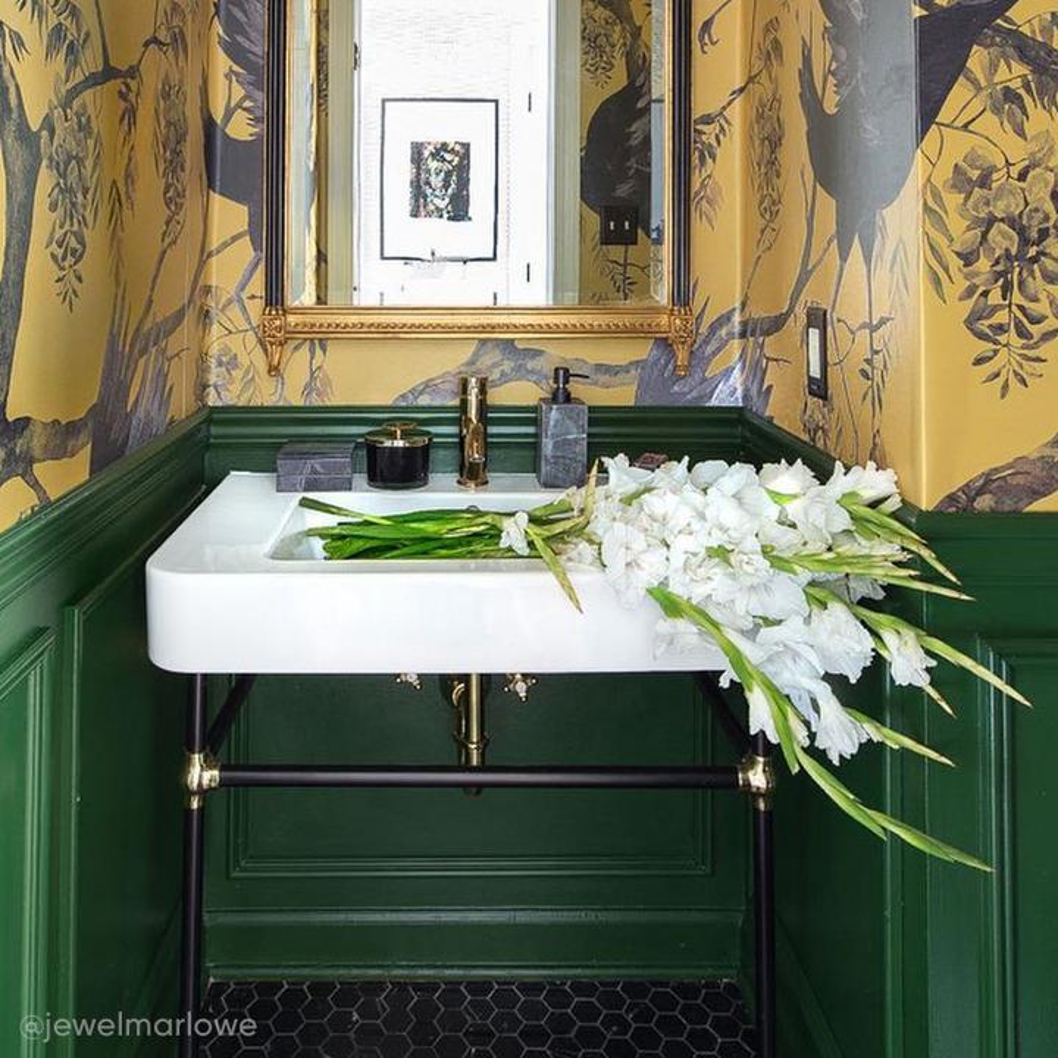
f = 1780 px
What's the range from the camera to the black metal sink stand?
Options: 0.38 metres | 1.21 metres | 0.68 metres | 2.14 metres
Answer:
2.14 metres
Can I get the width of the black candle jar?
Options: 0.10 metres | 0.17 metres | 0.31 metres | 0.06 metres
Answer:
0.10 metres
